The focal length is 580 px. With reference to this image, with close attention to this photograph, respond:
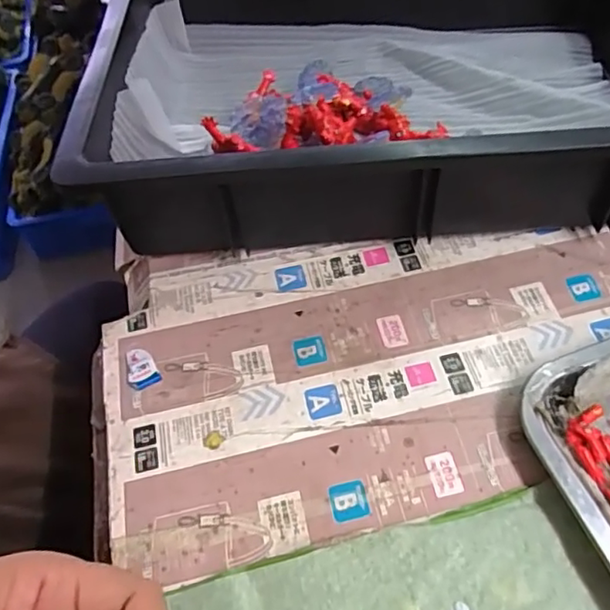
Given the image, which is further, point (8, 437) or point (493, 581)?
point (8, 437)

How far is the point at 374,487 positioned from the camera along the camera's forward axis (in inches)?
12.55

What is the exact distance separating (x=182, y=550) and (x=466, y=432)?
169 mm

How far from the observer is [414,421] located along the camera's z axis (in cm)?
33.7

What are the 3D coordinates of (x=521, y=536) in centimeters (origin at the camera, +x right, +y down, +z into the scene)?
(11.4, 12.1, 30.0)

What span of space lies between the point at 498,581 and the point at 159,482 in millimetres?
187

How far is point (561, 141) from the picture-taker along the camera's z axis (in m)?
0.33

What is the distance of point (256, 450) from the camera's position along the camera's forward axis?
33.3 centimetres

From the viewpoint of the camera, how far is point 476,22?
561mm

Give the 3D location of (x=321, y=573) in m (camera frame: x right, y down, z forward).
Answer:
(0.009, 0.136, 0.294)

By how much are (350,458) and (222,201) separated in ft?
0.56

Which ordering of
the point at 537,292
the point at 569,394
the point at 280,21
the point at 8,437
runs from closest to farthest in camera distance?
the point at 569,394 < the point at 537,292 < the point at 8,437 < the point at 280,21

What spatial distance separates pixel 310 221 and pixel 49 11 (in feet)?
5.44

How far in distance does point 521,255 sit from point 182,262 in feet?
0.79

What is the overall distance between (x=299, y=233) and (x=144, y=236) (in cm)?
10.6

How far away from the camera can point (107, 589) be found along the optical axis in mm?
239

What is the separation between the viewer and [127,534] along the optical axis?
311 mm

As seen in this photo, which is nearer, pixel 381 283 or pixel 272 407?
pixel 272 407

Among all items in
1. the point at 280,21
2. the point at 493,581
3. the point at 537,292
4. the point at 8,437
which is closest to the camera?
the point at 493,581

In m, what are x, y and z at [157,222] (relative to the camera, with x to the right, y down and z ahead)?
(-0.096, -0.054, 0.380)

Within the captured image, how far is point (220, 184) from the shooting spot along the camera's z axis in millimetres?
338

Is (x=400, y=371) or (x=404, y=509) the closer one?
(x=404, y=509)

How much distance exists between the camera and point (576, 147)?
328 millimetres
